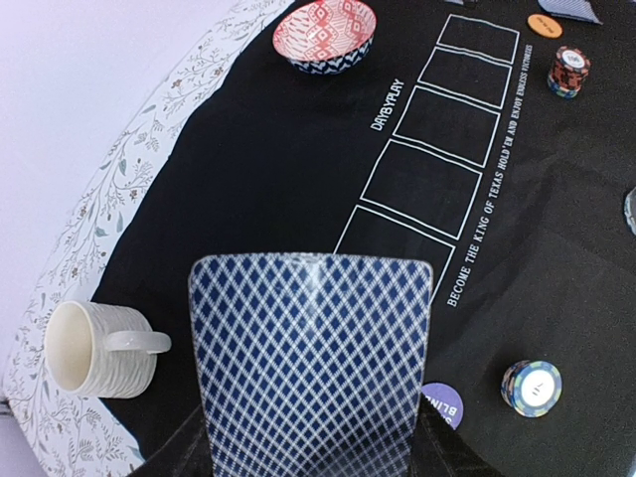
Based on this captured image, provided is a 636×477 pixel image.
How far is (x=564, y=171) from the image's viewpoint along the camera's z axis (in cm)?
26.2

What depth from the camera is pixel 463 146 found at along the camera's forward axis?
0.298 m

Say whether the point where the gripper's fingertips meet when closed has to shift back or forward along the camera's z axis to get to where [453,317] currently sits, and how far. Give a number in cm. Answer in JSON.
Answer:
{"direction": "forward", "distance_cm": 16.0}

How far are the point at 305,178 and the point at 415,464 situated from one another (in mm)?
285

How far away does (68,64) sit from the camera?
0.324 meters

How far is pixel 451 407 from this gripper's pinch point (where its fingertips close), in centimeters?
19.1

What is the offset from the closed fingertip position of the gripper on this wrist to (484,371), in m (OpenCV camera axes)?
(0.134, 0.057, 0.138)

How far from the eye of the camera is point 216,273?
7.0cm

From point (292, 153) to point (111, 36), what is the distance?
12.65 inches

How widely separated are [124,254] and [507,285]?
1.328ft

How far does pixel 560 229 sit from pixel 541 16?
312 millimetres

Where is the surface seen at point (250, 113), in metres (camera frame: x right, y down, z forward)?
(-0.076, -0.142, 0.378)

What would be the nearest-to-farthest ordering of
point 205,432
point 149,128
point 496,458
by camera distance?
1. point 205,432
2. point 496,458
3. point 149,128

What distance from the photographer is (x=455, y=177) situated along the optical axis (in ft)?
0.952

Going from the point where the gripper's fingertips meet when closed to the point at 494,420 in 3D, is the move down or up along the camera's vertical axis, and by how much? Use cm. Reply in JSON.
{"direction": "down", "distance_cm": 9.7}

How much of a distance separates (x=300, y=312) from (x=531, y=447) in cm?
26.8

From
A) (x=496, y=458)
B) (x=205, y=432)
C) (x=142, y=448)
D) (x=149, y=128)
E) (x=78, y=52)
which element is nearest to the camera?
(x=205, y=432)

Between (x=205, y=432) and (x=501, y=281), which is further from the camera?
(x=501, y=281)

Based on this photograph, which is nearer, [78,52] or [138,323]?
[138,323]

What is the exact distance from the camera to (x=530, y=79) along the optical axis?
302mm

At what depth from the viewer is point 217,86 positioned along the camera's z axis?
41.9 centimetres

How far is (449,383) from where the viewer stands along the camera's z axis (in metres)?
0.237

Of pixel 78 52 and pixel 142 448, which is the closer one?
pixel 142 448

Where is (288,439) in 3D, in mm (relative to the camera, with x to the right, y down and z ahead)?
(-6, 49, 71)

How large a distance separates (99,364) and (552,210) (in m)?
0.423

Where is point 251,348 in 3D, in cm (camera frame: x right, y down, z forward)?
(-1.4, 2.5, 7.0)

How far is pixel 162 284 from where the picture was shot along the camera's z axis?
33.4 cm
